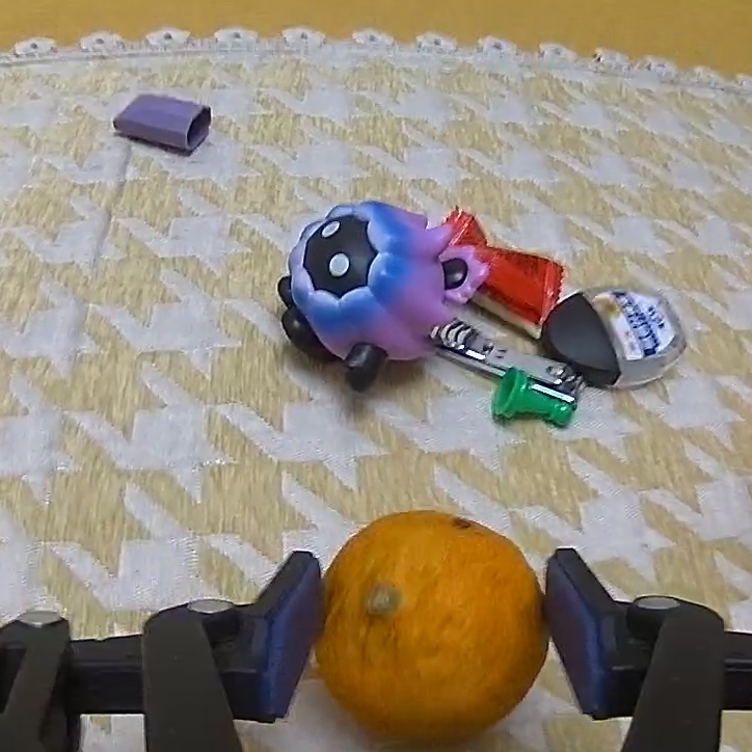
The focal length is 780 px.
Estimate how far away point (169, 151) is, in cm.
29.8
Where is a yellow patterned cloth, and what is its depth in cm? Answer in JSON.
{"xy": [25, 417], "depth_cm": 21.7}
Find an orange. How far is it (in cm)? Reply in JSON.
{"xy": [430, 624], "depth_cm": 12.1}
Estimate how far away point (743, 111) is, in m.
0.421
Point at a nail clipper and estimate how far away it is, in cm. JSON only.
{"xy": [472, 343], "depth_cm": 26.2}
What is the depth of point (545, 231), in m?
0.314
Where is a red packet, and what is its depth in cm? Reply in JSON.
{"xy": [508, 275], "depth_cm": 26.7}
